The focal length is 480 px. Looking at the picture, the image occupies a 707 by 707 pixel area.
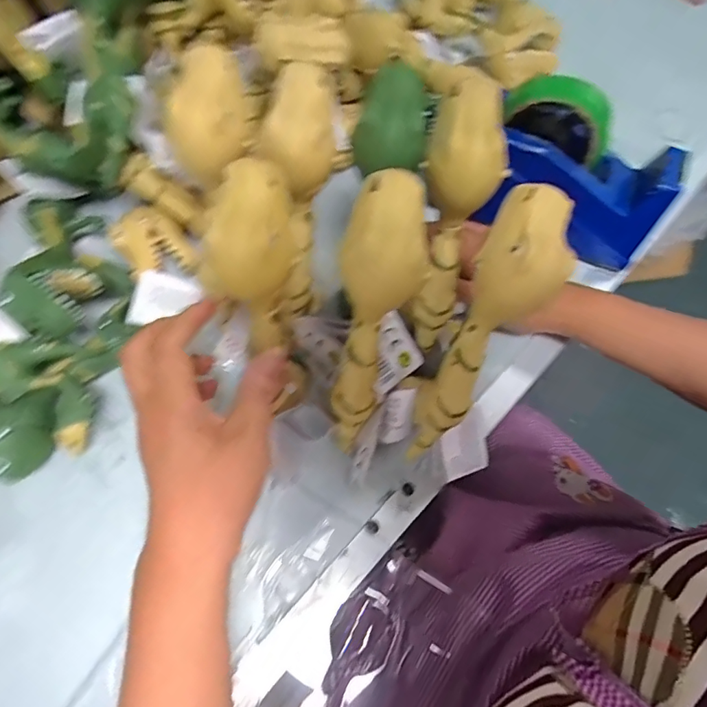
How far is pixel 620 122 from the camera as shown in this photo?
111.6cm

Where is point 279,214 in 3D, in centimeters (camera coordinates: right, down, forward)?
(-3.9, -7.4, 25.6)

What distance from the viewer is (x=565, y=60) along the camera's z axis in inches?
37.13

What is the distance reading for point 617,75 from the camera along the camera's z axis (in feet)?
2.961

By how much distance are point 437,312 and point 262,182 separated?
161mm

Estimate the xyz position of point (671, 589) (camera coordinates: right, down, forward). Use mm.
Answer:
(150, 112, 228)

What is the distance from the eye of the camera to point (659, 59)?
795 millimetres

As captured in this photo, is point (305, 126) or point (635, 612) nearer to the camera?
point (635, 612)

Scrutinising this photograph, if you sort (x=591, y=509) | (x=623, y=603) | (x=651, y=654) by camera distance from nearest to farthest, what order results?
(x=651, y=654) → (x=623, y=603) → (x=591, y=509)

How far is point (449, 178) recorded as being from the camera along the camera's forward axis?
289 millimetres

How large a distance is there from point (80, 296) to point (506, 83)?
504mm

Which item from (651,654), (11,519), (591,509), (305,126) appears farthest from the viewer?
(591,509)

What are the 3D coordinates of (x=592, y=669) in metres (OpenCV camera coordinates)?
(0.113, 0.150, 0.229)

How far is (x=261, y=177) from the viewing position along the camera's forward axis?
252 mm

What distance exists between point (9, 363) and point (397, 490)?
296 mm

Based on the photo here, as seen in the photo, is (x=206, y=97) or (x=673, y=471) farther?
(x=673, y=471)

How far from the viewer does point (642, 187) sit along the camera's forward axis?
1.291 feet

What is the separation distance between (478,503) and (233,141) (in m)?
0.361

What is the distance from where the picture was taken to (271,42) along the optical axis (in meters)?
0.335

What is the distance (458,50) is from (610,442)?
0.906 metres

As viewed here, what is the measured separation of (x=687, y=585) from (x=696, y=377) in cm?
20.3

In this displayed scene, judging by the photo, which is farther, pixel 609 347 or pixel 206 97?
pixel 609 347

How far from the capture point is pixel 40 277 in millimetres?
361
